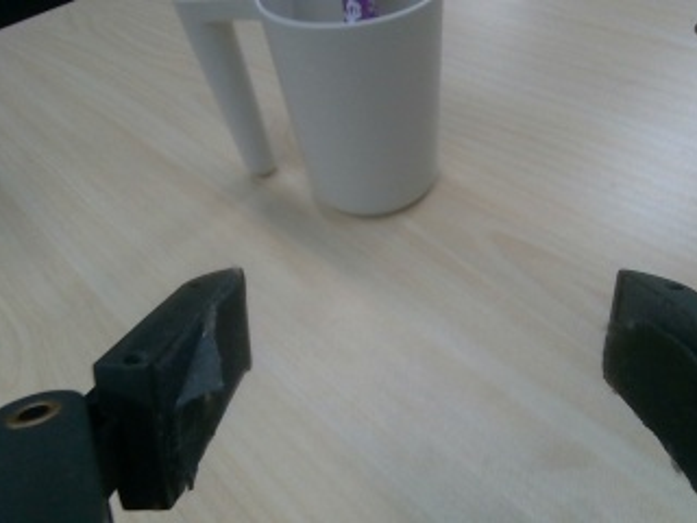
Operator: What is the depth value of the point at (502,471) in cm? No need to be exact. Digits only.
Robot: 16
Operator: Find the distance between the point at (571,177) and the camera. Measure in cm. No need to be exact. Digits only.
Robot: 24
Operator: From where this photo was taken, how far away is the point at (353,171) in cm? No need to be exact. Digits only.
Robot: 22
Operator: The point at (401,86) is how far from the camera in cm? No need to be exact. Digits only.
Robot: 19
Operator: Say the depth of the point at (160,478). Measure in cm. No need to be exact. Digits only.
Robot: 7
